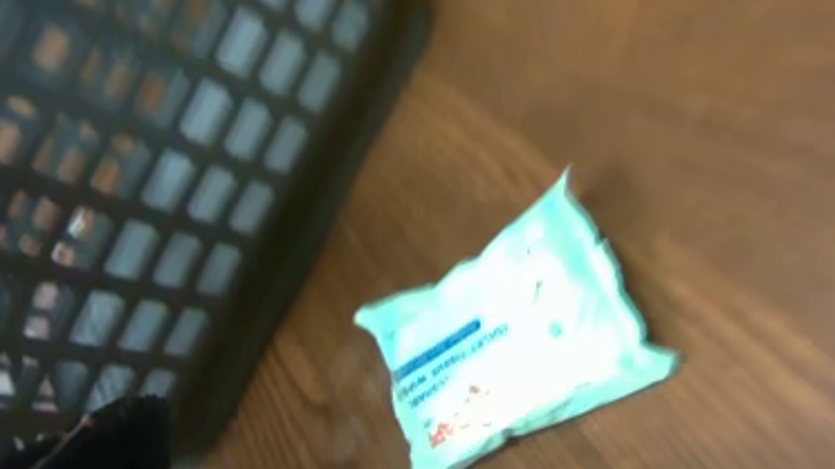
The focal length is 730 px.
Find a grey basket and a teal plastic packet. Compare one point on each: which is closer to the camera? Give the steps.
Grey basket: pixel (104, 5), depth ≈ 29.3 cm
Teal plastic packet: pixel (517, 351), depth ≈ 25.9 cm
Comparison: 25.9 < 29.3
Closer to the camera: teal plastic packet
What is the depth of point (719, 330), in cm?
24.1
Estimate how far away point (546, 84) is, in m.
0.34
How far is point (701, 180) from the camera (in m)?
0.27
